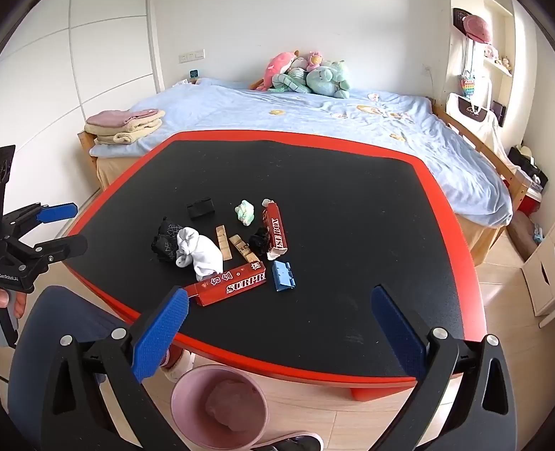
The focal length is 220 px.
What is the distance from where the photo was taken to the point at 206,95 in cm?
108.9

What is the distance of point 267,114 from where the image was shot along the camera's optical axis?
0.863 m

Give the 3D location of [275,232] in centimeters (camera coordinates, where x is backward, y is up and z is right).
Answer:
(-27.2, -0.9, -0.3)

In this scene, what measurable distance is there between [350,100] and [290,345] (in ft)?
4.425

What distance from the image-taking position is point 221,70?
1398 mm

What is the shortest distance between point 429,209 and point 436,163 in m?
0.379

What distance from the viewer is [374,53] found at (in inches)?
41.70

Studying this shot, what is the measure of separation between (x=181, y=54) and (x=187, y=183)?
179.4 centimetres

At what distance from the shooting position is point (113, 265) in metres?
0.252

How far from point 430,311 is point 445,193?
0.480 m

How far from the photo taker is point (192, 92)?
1.098 m

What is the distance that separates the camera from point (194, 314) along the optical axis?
0.690 feet

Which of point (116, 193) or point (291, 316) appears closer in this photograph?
point (291, 316)

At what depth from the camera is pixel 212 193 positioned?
1.176 ft

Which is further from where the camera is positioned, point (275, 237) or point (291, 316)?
point (275, 237)

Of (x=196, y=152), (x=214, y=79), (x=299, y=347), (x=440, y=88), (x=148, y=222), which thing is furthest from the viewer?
(x=214, y=79)

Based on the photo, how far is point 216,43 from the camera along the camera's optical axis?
48.57 inches

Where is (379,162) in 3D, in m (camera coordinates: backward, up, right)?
(-0.433, 0.139, 0.225)

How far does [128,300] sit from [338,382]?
0.254m

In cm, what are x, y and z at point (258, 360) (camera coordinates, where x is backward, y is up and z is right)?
(-17.7, -12.6, -1.8)

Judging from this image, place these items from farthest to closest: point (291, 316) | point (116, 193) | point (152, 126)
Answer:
point (152, 126) → point (116, 193) → point (291, 316)

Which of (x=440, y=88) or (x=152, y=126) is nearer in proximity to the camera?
(x=152, y=126)

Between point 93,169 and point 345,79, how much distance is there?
4.959ft
